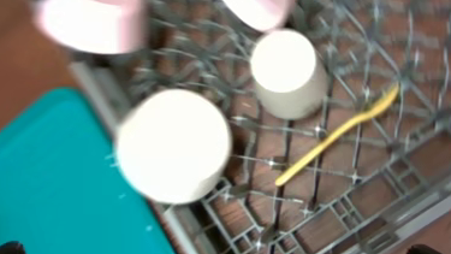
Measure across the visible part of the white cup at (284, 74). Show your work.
Physical size ≈ 6.2 cm
Edge pixels: (255, 89), (318, 59)
Apparent size = sqrt((318 - 255)^2 + (89 - 59)^2) = 70 px
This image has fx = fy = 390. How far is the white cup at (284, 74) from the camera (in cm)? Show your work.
Depth = focal length * physical size / apparent size = 390 * 6.2 / 70 = 34.5 cm
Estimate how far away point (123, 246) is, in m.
0.50
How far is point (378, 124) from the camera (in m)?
0.41
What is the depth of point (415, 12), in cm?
41.3
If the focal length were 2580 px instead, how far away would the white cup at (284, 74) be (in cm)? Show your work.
Depth = focal length * physical size / apparent size = 2580 * 6.2 / 70 = 228.5 cm
